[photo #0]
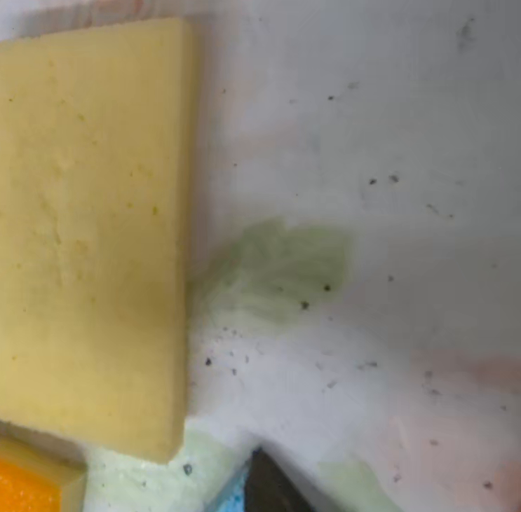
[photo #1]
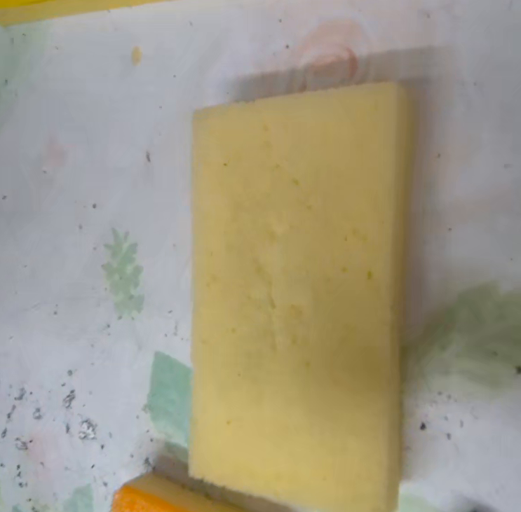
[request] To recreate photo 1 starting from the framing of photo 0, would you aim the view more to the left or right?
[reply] left
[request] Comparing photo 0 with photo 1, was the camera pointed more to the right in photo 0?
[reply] yes
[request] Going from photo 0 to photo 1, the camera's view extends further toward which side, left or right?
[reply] left
